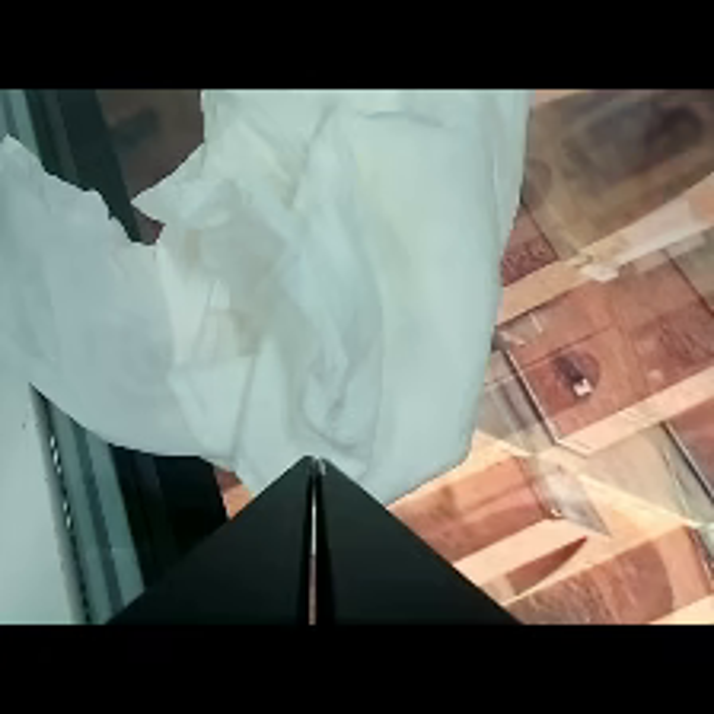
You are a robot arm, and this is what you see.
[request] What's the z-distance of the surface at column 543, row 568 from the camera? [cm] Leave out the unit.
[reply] 39.2
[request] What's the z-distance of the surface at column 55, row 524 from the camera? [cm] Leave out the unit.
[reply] 49.1
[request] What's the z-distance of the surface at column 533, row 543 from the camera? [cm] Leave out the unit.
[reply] 39.9
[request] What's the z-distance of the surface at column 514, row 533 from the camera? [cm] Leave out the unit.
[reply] 40.4
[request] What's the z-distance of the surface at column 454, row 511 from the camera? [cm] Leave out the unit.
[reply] 41.8
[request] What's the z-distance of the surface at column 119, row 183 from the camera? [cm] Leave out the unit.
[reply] 61.6
